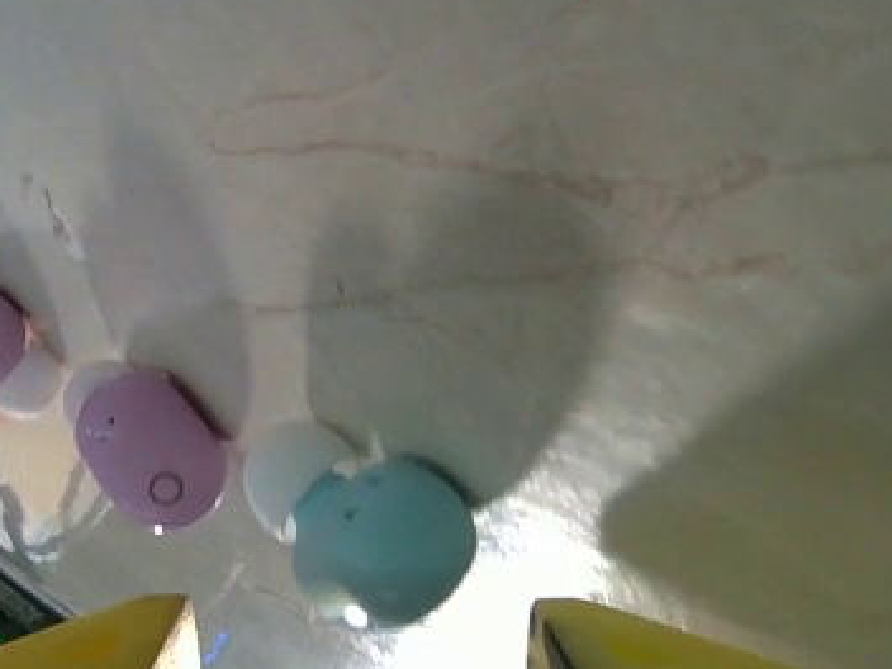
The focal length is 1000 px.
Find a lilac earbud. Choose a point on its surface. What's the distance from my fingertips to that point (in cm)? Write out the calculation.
Where the fingertips would meet: at (361, 647), depth ≈ 9.3 cm
Lilac earbud: at (150, 444), depth ≈ 12.3 cm
Forward = object depth - fingertip depth = 12.3 - 9.3 = 3.0 cm
Right of the fingertips ≈ -2.6 cm
Down from the fingertips ≈ -1.4 cm
Straight-line distance = √(forward² + right² + down²) = √(3.0² + (-2.6)² + (-1.4)²) = 4.2 cm
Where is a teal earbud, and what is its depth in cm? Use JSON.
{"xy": [383, 535], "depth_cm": 9.1}
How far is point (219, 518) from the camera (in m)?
0.156
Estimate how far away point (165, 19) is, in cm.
8.1
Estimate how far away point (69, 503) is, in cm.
22.7
